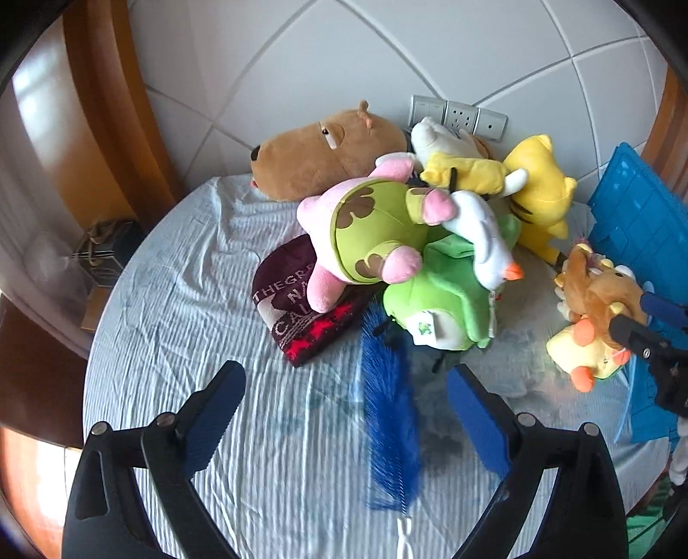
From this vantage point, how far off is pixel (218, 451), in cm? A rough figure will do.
26 cm from the camera.
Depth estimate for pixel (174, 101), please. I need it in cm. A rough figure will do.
Roughly 42 cm.
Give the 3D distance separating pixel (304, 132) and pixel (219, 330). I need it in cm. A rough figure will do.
It's about 36 cm.
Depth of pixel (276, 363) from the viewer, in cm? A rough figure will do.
Roughly 33 cm.
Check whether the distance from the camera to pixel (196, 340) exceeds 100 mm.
Yes.
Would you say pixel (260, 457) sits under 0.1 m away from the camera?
No.
